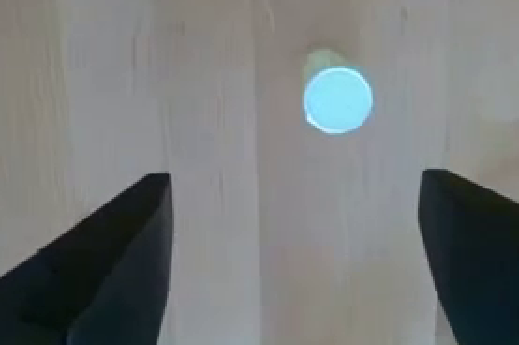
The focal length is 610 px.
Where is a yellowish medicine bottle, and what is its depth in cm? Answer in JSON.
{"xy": [338, 102], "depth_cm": 23.0}
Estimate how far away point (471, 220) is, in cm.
8.6
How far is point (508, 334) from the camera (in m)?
0.078
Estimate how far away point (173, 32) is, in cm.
29.3
